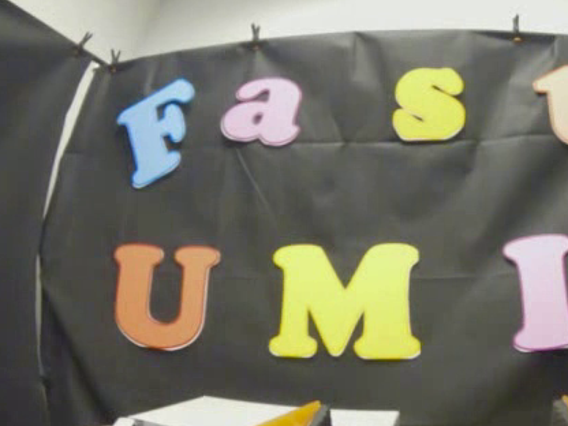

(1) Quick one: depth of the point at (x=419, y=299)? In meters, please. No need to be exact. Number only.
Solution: 0.94
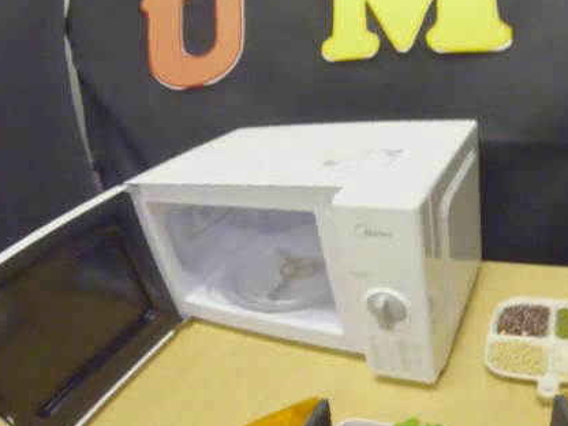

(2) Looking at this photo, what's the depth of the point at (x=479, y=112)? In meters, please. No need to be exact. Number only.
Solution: 0.65
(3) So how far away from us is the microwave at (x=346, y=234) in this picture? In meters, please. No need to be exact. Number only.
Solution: 0.39
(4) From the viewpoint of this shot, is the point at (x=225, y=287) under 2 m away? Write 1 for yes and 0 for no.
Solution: 1
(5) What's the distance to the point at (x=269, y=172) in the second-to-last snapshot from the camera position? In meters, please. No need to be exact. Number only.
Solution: 1.13
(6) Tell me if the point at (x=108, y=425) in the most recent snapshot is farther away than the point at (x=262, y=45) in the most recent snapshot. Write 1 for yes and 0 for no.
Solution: 0
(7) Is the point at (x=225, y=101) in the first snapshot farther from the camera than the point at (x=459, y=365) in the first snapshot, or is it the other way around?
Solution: point at (x=225, y=101) in the first snapshot
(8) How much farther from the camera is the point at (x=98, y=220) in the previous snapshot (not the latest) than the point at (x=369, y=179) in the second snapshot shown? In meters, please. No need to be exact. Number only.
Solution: 0.71
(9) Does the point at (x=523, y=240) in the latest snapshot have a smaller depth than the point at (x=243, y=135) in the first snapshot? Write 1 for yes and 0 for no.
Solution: 1
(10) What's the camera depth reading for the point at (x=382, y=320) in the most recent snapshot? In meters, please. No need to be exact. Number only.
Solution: 0.41
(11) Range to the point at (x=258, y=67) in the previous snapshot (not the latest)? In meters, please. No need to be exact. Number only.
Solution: 1.24
